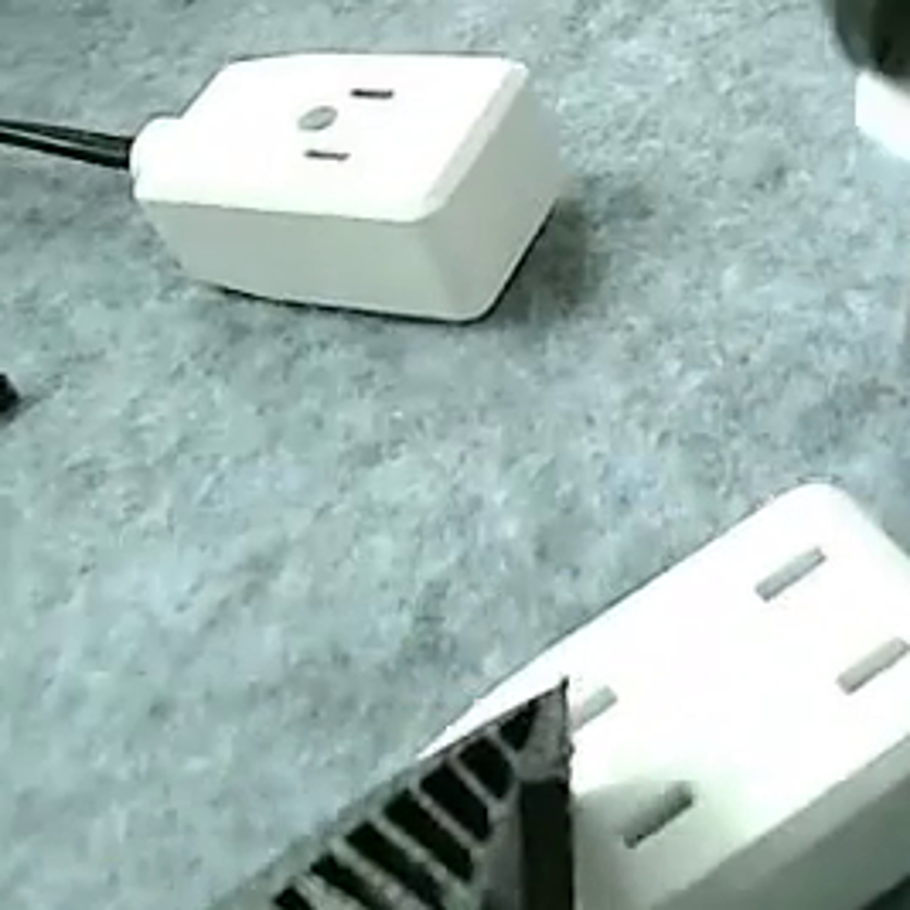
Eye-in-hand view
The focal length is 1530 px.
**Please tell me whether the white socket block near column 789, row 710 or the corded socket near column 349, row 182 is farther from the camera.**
The corded socket.

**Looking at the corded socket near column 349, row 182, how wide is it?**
1.3 in.

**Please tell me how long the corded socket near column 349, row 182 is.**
2.1 in.

